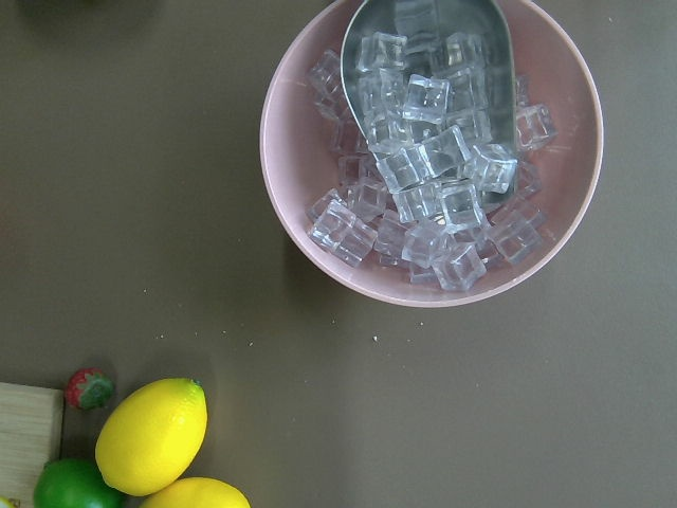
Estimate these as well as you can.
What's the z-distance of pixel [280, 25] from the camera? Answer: Around 39.9 centimeters
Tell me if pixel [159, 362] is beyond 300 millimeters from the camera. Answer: Yes
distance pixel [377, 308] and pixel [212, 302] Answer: Around 13.2 centimeters
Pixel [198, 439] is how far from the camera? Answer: Around 35.2 centimeters
